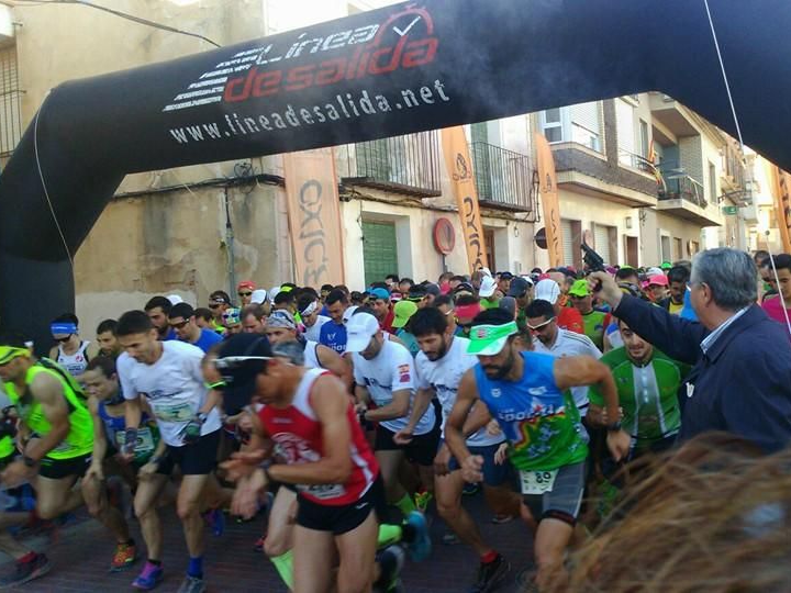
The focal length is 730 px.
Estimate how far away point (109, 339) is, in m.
6.477
